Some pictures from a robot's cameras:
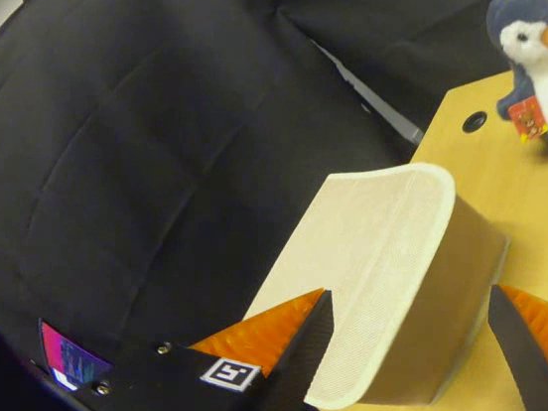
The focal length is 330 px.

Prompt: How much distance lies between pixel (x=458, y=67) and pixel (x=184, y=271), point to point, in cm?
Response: 94.7

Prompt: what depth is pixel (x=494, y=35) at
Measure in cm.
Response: 22.9

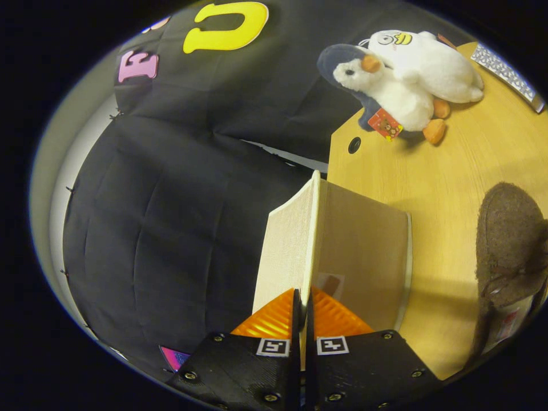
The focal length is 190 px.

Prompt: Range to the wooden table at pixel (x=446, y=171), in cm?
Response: 17.9

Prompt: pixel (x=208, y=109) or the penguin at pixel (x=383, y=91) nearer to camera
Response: penguin at pixel (x=383, y=91)

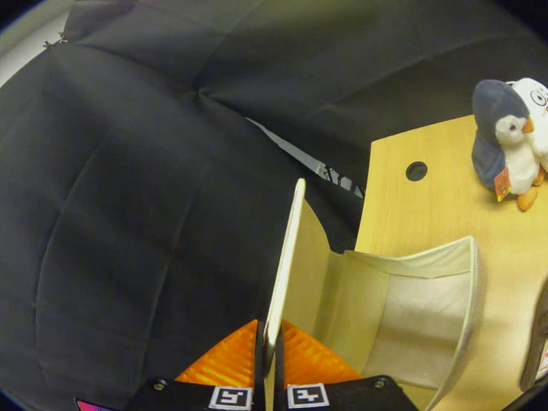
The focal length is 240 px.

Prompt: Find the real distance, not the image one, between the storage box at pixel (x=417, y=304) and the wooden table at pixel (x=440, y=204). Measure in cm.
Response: 23.2

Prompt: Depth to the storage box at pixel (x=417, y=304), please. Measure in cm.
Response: 31.7

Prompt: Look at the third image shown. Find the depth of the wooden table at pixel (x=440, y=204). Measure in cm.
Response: 40.8

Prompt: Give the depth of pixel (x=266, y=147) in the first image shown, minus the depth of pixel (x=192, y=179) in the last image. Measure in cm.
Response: 20.6

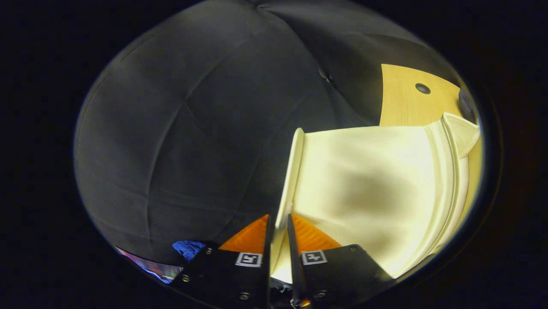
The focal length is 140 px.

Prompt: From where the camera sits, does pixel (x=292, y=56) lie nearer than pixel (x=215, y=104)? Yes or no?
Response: no

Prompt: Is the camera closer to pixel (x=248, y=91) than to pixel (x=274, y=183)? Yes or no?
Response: yes

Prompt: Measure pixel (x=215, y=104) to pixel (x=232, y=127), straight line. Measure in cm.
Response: 10.7

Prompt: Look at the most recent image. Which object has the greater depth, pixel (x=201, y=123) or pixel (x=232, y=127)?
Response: pixel (x=232, y=127)

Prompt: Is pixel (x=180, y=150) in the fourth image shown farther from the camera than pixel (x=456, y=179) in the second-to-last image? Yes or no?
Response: no

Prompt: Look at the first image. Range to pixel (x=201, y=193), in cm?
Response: 89.7

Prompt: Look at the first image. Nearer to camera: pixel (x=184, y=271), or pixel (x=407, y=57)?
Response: pixel (x=407, y=57)

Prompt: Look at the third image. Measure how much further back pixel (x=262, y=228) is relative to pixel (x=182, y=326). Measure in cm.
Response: 19.9

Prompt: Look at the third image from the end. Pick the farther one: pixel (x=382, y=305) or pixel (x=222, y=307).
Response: pixel (x=222, y=307)

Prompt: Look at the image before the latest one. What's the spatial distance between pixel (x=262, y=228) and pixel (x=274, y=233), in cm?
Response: 4.8

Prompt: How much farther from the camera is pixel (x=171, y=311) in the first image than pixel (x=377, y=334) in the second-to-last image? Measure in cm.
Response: 54.9

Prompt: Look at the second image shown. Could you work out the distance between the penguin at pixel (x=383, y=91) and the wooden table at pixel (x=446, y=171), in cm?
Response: 16.0

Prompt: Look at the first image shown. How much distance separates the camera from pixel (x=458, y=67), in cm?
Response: 61.0

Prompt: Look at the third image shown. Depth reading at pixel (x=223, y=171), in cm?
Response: 76.7

